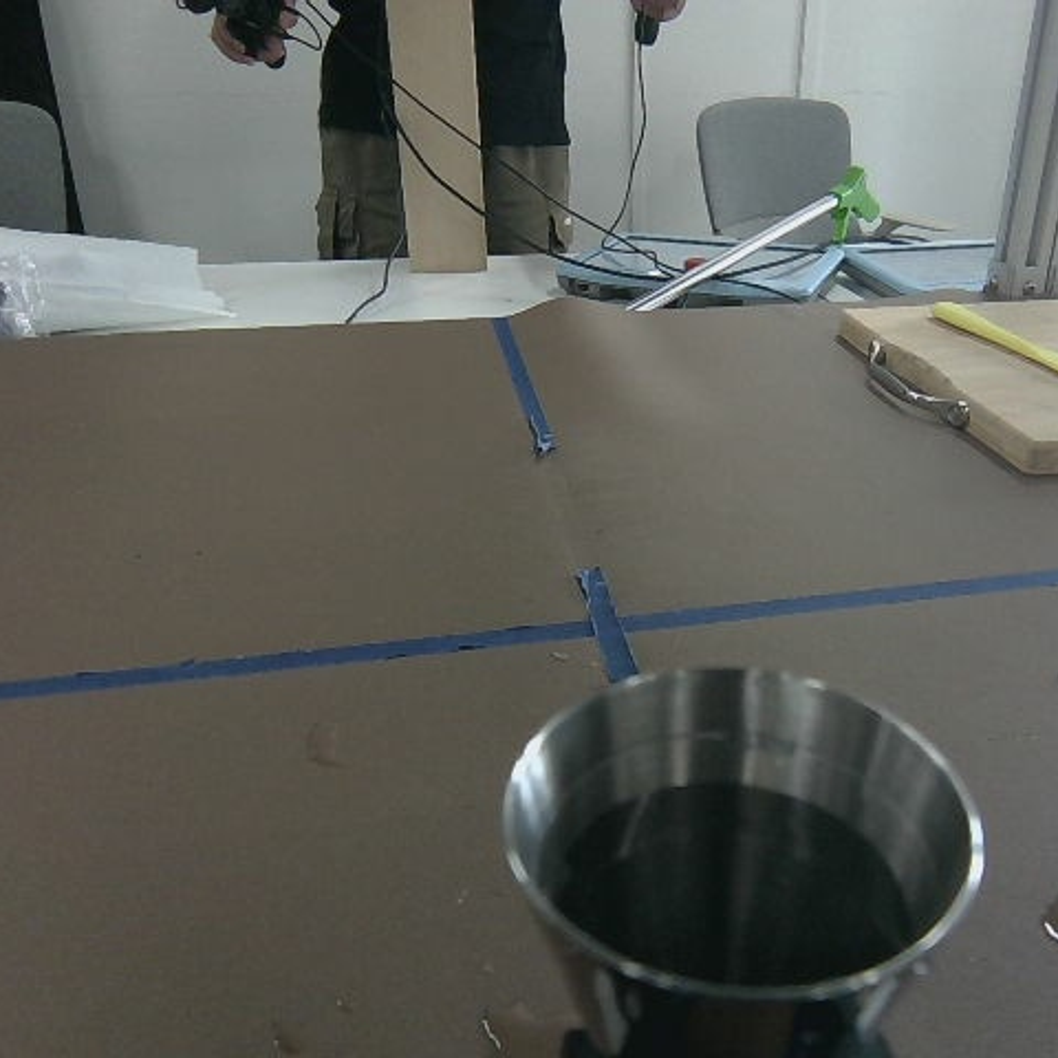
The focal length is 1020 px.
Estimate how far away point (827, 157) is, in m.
2.354
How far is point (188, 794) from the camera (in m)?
0.278
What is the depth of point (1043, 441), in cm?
46.6
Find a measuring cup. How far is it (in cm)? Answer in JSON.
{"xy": [741, 847], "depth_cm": 14.7}
